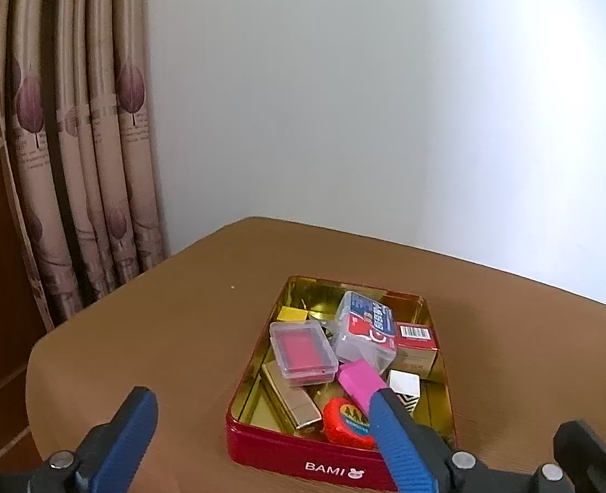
[request] Between the spot at pixel (81, 229) and the red BAMI tin @ (312, 459), what's closest to the camera?
[reply] red BAMI tin @ (312, 459)
[request] Check whether the distance from the camera to the red insert @ (302, 352) exceeds 23 centimeters. Yes or no?
[reply] yes
[request] Next: the pink block @ (359, 382) or the spot at pixel (114, 439), which is closer to the camera?
[reply] spot at pixel (114, 439)
[request] Could you estimate how far the patterned curtain @ (81, 137) is from the camera (cm)?
[reply] 73.7
